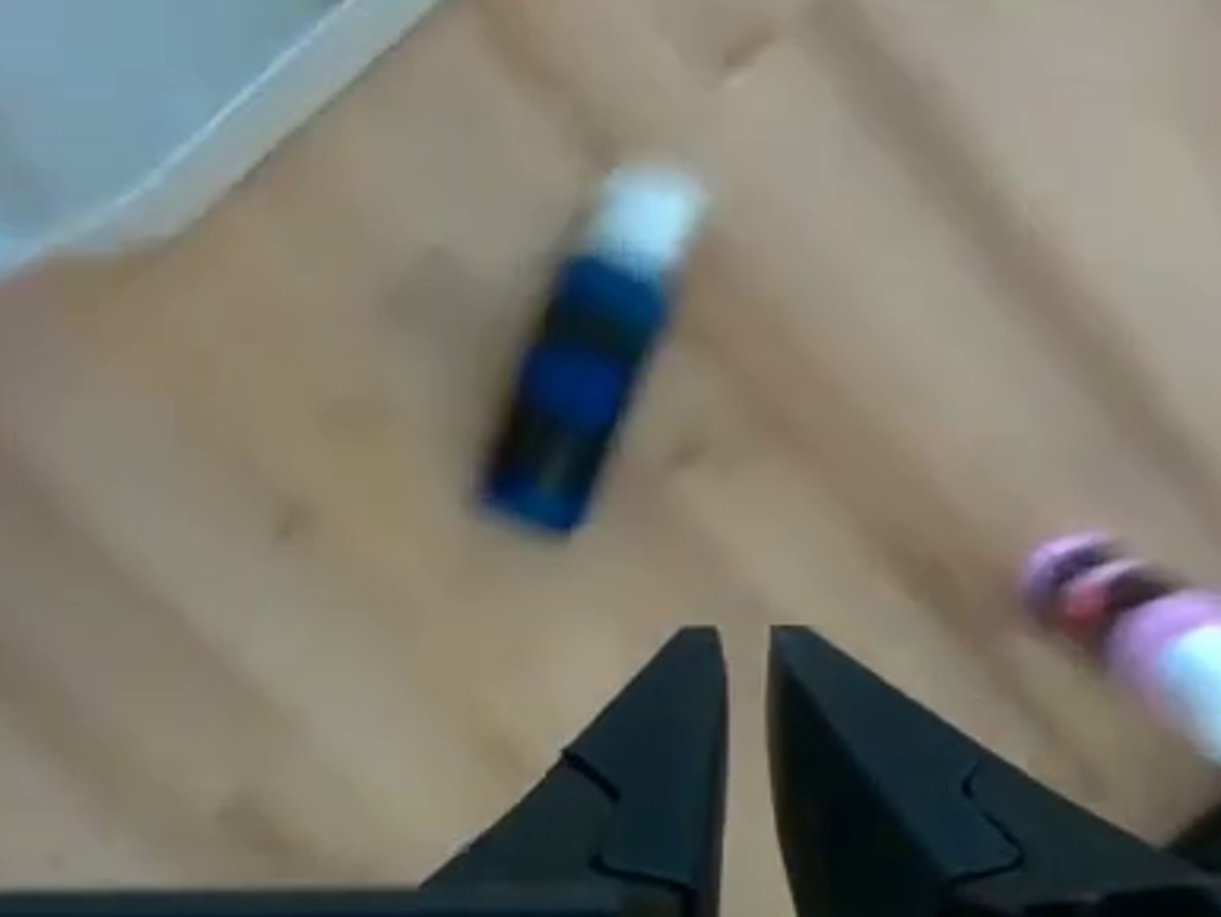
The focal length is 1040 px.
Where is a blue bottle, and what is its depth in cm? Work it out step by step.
Location: (575, 369)
Opposite edges: (525, 521), (659, 172)
Size in pixels = sqrt((659 - 525)^2 + (521 - 172)^2) = 374 px
Actual size: about 9.9 cm
Distance from the camera = focal length * actual size / size in pixels = 1040 * 9.9 / 374 = 27.5 cm
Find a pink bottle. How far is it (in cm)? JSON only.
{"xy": [1181, 645], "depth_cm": 24.0}
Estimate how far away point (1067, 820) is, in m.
0.066
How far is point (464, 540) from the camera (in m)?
0.311
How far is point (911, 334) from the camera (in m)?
0.306
